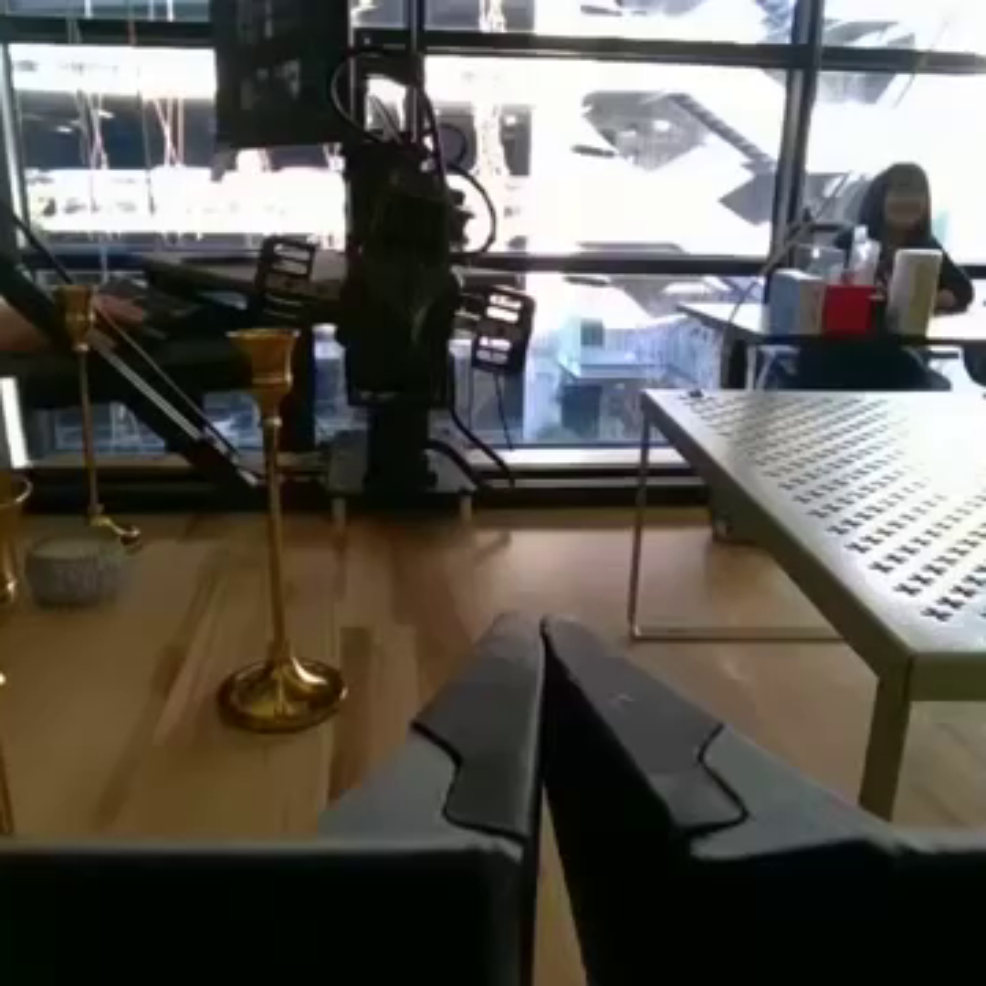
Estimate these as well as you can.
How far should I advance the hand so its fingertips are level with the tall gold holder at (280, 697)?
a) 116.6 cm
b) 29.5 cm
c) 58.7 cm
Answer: b
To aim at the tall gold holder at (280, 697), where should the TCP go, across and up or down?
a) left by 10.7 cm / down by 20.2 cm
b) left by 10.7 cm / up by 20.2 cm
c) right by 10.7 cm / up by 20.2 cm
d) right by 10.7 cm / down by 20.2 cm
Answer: a
